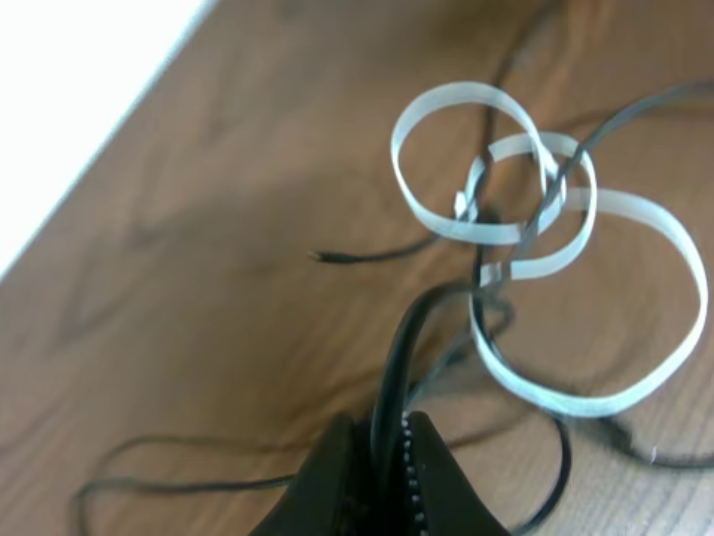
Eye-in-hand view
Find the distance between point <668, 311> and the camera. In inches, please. Approximately 10.8 inches
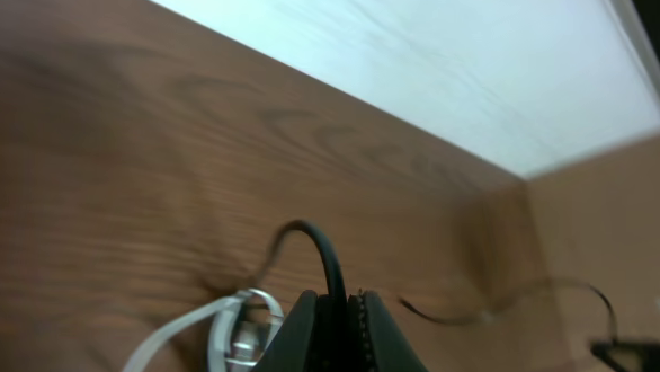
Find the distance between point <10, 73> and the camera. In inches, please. Approximately 12.3 inches
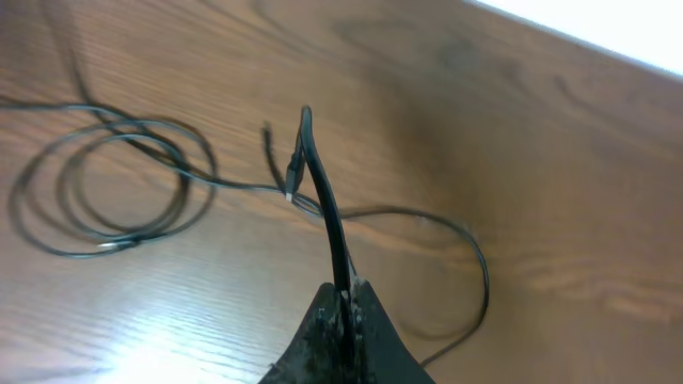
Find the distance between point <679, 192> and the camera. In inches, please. Approximately 18.6 inches
